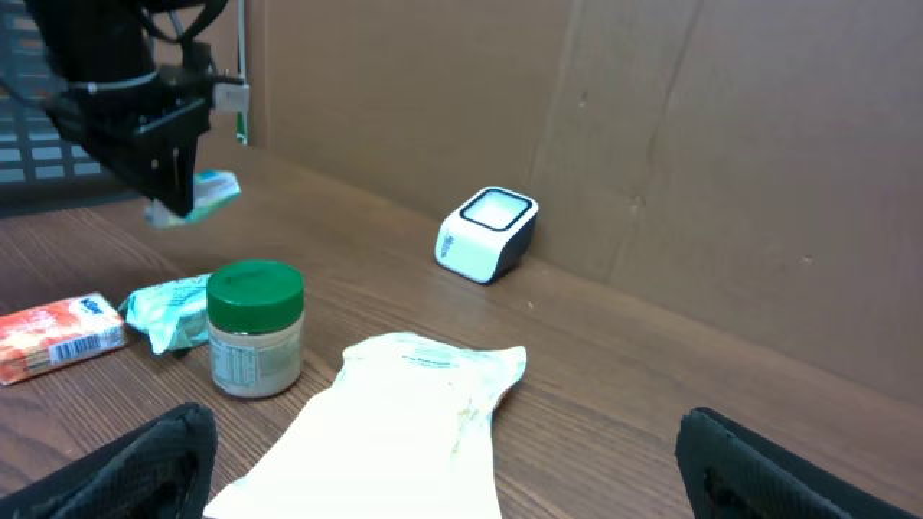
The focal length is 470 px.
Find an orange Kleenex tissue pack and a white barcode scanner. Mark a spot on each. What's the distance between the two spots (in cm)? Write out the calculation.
Orange Kleenex tissue pack: pixel (55, 333), depth ≈ 33.6 cm
White barcode scanner: pixel (485, 231), depth ≈ 57.0 cm
Offset in the image plane ≈ 33.7 cm
Depth offset = 57.0 − 33.6 = 23.4 cm
Distance = √(offset in the image plane² + depth offset²) = √(33.7² + 23.4²) = 41.0 cm
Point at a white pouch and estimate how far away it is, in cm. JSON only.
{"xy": [382, 451], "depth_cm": 29.1}
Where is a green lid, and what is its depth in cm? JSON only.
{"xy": [254, 289], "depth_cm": 32.8}
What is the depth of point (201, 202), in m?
0.416
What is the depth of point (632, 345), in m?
0.504
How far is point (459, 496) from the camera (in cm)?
27.2
